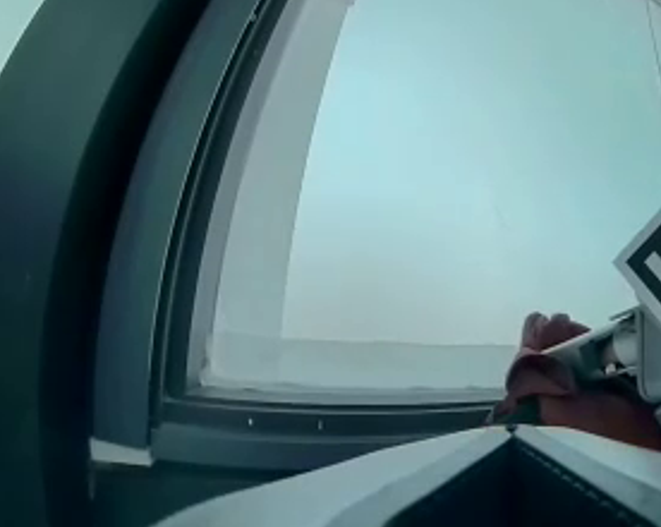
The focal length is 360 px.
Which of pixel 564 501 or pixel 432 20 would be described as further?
pixel 432 20

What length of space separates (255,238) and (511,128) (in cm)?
26.1

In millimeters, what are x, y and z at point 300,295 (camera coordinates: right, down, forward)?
(-22, 23, 281)

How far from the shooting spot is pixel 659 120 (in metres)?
0.357

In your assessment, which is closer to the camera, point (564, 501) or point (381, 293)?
point (564, 501)

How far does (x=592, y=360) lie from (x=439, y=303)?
0.131 metres

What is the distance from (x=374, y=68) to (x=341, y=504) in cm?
33.5

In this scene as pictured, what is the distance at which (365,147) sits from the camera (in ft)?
0.995

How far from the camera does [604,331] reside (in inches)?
6.85

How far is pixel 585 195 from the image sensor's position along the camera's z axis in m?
0.319

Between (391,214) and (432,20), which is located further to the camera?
(432,20)

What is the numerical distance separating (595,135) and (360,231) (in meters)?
0.310

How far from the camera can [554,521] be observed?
2.79 inches

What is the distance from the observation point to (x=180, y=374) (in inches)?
8.45

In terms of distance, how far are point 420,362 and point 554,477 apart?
0.209 m

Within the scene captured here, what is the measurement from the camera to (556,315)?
0.247 metres

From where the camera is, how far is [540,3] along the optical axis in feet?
1.181

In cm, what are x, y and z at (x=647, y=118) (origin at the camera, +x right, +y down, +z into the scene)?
(42.5, -21.9, 35.3)

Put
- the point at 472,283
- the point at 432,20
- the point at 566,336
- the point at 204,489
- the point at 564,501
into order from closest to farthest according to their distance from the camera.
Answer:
the point at 564,501, the point at 204,489, the point at 566,336, the point at 472,283, the point at 432,20

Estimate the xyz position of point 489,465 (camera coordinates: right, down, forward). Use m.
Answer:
(0.038, 0.056, 0.084)

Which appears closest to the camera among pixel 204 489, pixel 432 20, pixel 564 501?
pixel 564 501

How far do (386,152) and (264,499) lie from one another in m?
0.275

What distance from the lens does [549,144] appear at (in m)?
0.324
